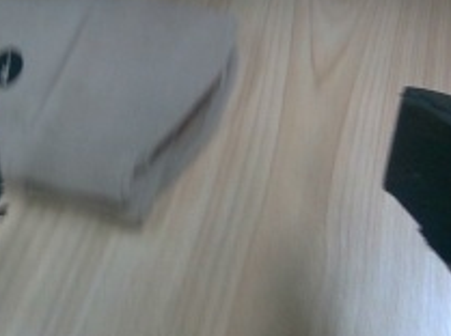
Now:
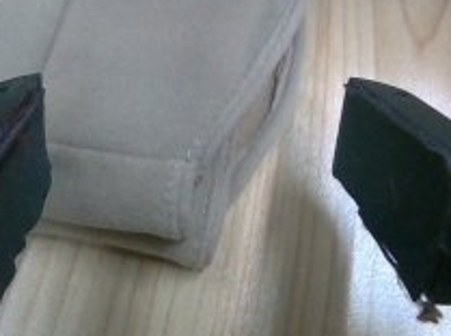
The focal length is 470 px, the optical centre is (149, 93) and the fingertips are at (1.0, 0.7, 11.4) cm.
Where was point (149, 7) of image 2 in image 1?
[127, 51]
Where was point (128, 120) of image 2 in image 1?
[99, 129]
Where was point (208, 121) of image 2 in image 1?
[150, 131]
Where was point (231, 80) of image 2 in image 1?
[170, 104]
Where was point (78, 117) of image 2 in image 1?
[68, 126]
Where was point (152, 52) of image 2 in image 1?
[124, 81]
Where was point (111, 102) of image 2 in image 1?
[90, 117]
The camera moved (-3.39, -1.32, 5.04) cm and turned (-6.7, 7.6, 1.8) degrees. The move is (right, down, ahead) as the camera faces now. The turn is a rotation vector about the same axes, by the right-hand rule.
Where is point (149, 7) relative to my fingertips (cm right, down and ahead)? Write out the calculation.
In image 1: (127, 51)
Lens distortion: small
Without the rotation = (127, 51) rotated by (6.7, -7.6, -1.8) degrees = (60, -5)
Disparity in x = 60 - 149 = -89 px
Pixels from centre = 60 - 149 = -89 px
Depth = (focal length * move right - pixels from centre * move ahead) / disparity = (470 * (-3.39) - (-89) * 5.04) / (-89) = (-1593.3 - (-448.56)) / (-89) = -1144.74 / (-89) = 12.9 cm
Right of the camera = (x - centre x) * depth / focal length = (149 - 149) * 12.9 / 470 = 0.0 cm
Down from the camera = (y - centre y) * depth / focal length = (7 - 93) * 12.9 / 470 = -2.4 cm
Offset = (right, down, depth) - fingertips = (0.0, -2.4, 12.9) - (1.0, 0.7, 11.4) = (-1.0, -3.1, 1.5) cm
Between the fingers? no
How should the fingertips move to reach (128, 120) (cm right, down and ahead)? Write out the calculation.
In image 1: (99, 129)
Lens distortion: small
Without the rotation = (99, 129) rotated by (6.7, -7.6, -1.8) degrees = (35, 77)
Disparity in x = 35 - 128 = -93 px
Pixels from centre = 35 - 149 = -114 px
Depth = (focal length * move right - pixels from centre * move ahead) / disparity = (470 * (-3.39) - (-114) * 5.04) / (-93) = (-1593.3 - (-574.56)) / (-93) = -1018.74 / (-93) = 11.0 cm
Right of the camera = (x - centre x) * depth / focal length = (128 - 149) * 11.0 / 470 = -0.5 cm
Down from the camera = (y - centre y) * depth / focal length = (120 - 93) * 11.0 / 470 = 0.6 cm
Offset = (right, down, depth) - fingertips = (-0.5, 0.6, 11.0) - (1.0, 0.7, 11.4) = (-1.5, -0.1, -0.4) cm
Between the fingers? yes
